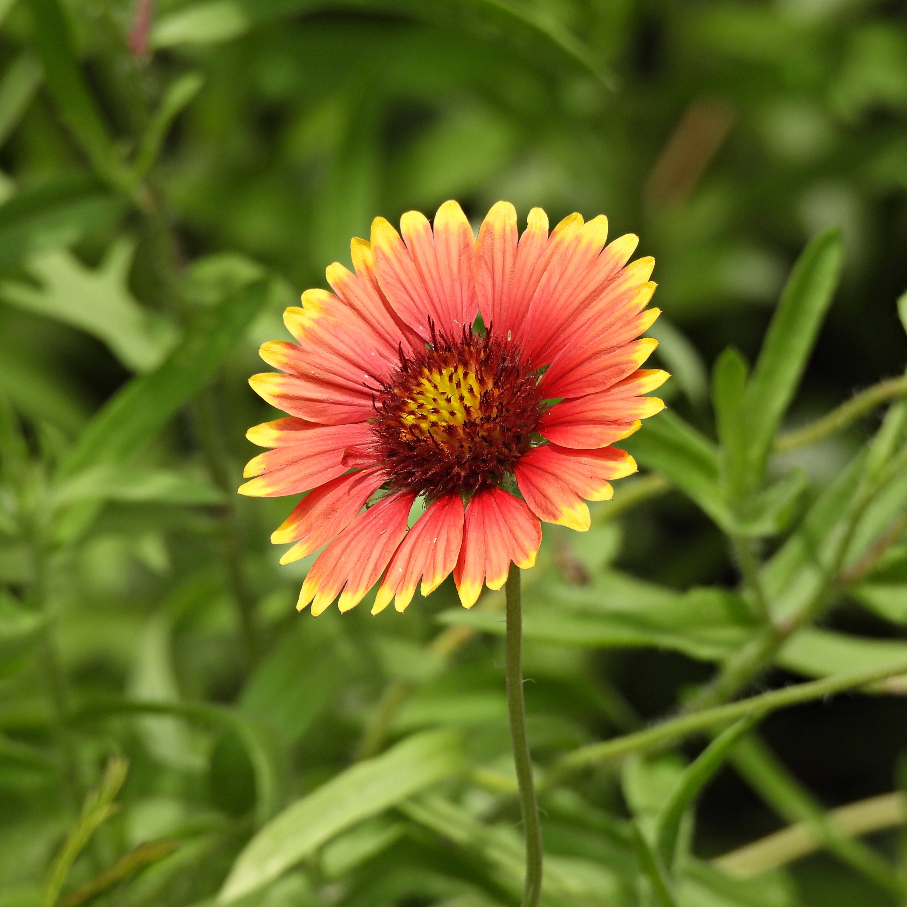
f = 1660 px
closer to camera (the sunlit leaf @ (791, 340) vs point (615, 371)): point (615, 371)
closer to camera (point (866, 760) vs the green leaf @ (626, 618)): the green leaf @ (626, 618)
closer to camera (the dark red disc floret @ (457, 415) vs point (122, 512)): the dark red disc floret @ (457, 415)
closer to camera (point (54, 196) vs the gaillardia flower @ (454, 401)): the gaillardia flower @ (454, 401)
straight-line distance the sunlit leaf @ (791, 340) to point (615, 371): 4.6 cm
